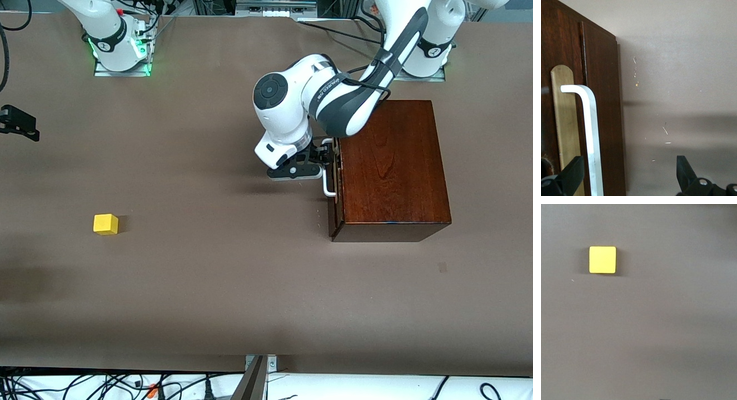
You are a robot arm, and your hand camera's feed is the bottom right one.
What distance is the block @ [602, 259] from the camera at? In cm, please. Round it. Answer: 49 cm
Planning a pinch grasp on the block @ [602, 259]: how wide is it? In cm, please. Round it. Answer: 5 cm
